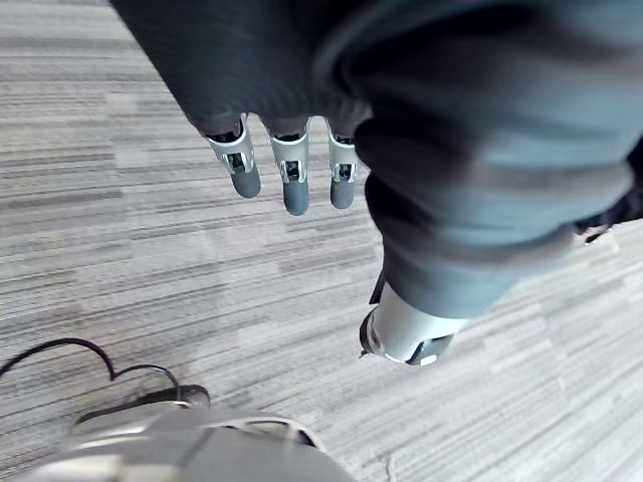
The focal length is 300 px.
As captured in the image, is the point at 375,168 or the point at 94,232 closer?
the point at 375,168

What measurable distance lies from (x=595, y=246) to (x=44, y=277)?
1480mm

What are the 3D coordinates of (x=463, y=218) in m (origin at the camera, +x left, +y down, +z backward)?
(-0.031, -0.007, -0.070)

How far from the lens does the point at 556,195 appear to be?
66 millimetres

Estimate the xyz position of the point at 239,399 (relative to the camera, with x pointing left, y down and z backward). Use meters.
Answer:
(0.155, 0.256, -0.523)

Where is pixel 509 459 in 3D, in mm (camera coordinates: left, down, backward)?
(-444, 516, -749)

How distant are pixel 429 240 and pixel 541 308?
1006 millimetres

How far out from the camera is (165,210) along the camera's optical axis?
1.726 ft

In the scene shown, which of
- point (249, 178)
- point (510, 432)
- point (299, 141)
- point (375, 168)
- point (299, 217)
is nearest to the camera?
point (375, 168)

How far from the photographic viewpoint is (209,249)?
1.782 feet

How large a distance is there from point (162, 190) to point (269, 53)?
540mm

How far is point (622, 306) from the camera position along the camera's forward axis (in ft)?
3.512

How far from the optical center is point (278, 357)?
56.2 centimetres

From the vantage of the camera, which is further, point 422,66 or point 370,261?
point 370,261

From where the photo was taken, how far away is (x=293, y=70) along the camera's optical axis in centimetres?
7.4

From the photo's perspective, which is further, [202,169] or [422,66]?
[202,169]

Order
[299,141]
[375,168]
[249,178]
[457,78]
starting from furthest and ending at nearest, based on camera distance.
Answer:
[249,178] > [299,141] > [375,168] > [457,78]

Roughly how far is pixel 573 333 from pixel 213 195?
1.081m

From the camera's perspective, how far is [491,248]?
80 mm

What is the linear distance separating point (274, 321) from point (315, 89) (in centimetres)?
53.0

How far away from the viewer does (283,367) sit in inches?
22.17

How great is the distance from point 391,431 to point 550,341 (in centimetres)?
57.2

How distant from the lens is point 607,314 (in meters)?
1.020
